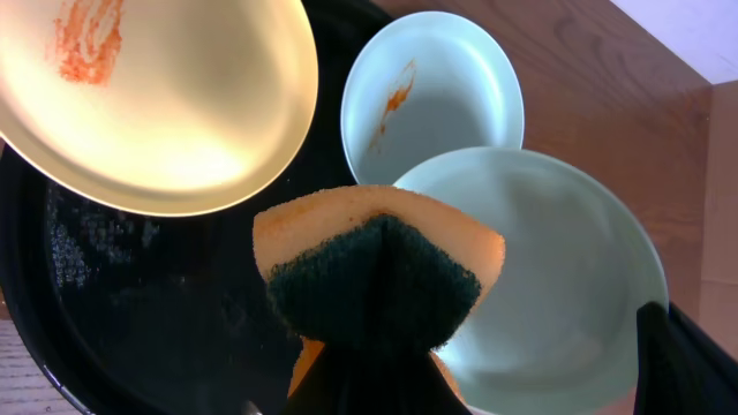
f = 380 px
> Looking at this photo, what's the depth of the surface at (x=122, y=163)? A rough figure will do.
22 centimeters
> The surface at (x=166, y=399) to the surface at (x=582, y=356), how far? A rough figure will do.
26 centimeters
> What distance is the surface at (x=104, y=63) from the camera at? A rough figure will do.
21 centimeters
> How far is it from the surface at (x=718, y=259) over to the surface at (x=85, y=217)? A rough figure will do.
103 centimeters
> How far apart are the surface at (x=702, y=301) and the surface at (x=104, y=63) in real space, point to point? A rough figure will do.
104 centimeters
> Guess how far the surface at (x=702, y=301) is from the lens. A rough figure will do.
76 centimeters
